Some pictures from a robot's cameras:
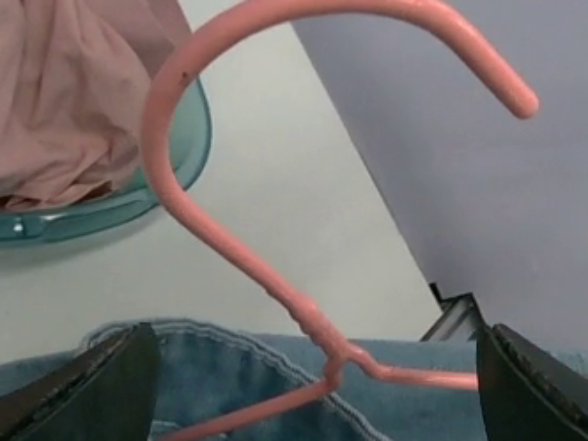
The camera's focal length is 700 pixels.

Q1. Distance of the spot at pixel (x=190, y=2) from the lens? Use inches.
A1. 27.6 inches

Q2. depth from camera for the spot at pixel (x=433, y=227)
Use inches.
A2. 33.4 inches

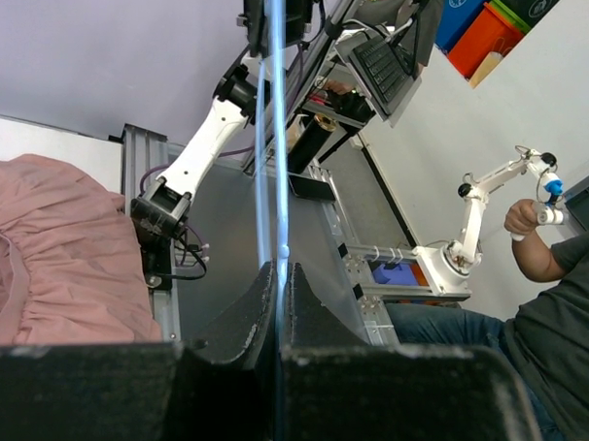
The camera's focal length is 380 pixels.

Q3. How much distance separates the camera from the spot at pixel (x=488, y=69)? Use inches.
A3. 91.1 inches

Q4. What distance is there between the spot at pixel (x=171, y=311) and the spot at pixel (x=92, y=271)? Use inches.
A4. 5.8 inches

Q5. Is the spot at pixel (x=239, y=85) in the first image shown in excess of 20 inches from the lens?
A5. yes

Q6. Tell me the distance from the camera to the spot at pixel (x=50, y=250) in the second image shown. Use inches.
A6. 21.1 inches

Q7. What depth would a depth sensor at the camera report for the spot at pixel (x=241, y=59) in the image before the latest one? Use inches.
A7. 28.4 inches

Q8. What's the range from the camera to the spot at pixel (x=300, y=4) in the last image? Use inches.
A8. 15.0 inches

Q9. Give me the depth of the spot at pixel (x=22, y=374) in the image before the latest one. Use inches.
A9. 16.8 inches

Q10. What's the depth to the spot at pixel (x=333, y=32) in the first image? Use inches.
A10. 32.4 inches

